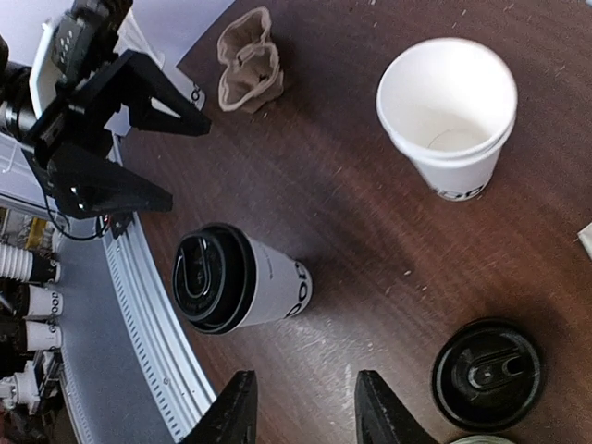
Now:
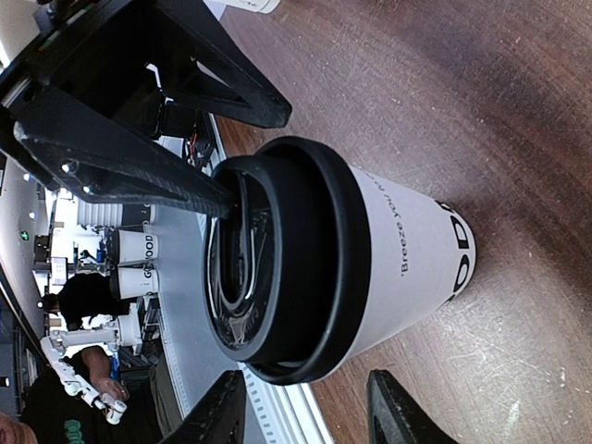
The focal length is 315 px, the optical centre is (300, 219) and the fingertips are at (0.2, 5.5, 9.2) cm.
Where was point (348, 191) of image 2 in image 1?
[247, 244]
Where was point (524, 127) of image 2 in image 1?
[337, 217]
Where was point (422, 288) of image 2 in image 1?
[279, 289]
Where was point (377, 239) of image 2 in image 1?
[259, 264]
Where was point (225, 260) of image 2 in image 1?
[190, 276]
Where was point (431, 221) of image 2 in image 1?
[284, 263]
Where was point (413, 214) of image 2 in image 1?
[276, 258]
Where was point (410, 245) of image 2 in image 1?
[271, 268]
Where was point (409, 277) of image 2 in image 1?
[273, 281]
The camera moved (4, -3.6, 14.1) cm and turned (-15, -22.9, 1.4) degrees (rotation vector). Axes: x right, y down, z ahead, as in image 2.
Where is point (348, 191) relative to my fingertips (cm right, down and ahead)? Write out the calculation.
In image 1: (247, 244)
Lens distortion: small
With the camera's turn undone = (247, 244) rotated by (15, 22.9, -1.4) degrees = (375, 159)
Disparity in y = 159 - 191 = -32 px
Pixels from centre = 159 - 219 = -60 px
Depth = (focal length · move down - pixels from centre · move ahead) / disparity = (315 · (-3.6) - (-60) · 14.1) / (-32) = (-1134 - (-846)) / (-32) = -288 / (-32) = 9.0 cm
Right of the camera = (x - centre x) · depth / focal length = (348 - 300) · 9.0 / 315 = 1.4 cm
Down from the camera = (y - centre y) · depth / focal length = (191 - 219) · 9.0 / 315 = -0.8 cm
From the fingertips = (right, down, depth) - fingertips = (1.4, -0.8, 9.0) - (0.2, 5.5, 9.2) = (1.2, -6.3, -0.2) cm
Between the fingers? no
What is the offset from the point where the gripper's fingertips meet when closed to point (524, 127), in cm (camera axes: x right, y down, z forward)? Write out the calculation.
In image 1: (337, 217)
Lens distortion: too large to triangulate
Estimated depth ≈ 13.2 cm
Right of the camera ≈ 11.8 cm
Down from the camera ≈ -4.9 cm
From the fingertips = (right, down, depth) - fingertips = (11.8, -4.9, 13.2) - (0.2, 5.5, 9.2) = (11.6, -10.4, 4.0) cm
Between the fingers? no
